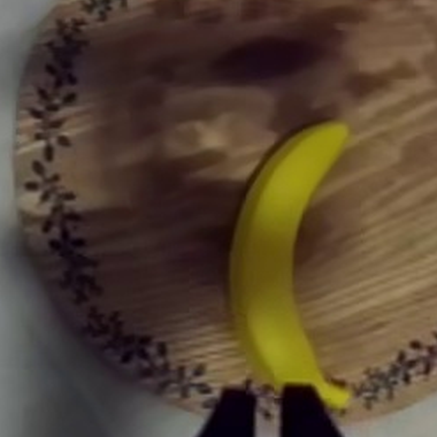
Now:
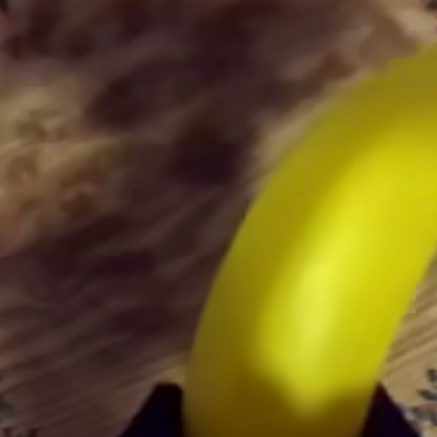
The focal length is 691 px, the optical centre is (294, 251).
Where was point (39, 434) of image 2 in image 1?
[120, 316]
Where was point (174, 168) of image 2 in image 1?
[269, 123]
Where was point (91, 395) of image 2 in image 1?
[169, 291]
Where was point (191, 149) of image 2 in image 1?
[285, 110]
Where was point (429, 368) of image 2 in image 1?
out of view
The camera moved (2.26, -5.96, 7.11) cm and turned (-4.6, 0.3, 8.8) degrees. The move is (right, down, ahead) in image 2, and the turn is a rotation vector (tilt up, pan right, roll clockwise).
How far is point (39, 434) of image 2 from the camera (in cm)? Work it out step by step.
In image 1: (120, 316)
Lens distortion: too large to triangulate
Estimated depth: about 27.5 cm
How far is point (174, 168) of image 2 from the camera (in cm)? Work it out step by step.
In image 1: (269, 123)
Lens distortion: small
With the camera's turn undone = (269, 123) rotated by (4.6, -0.3, -8.8) degrees = (241, 71)
Shift in y = 71 - 168 = -97 px
Pixels from centre = 71 - 251 = -180 px
Depth = (focal length * move down - pixels from centre * move ahead) / shift = (691 * (-5.96) - (-180) * 7.11) / (-97) = (-4118.36 - (-1279.8)) / (-97) = -2838.56 / (-97) = 29.3 cm
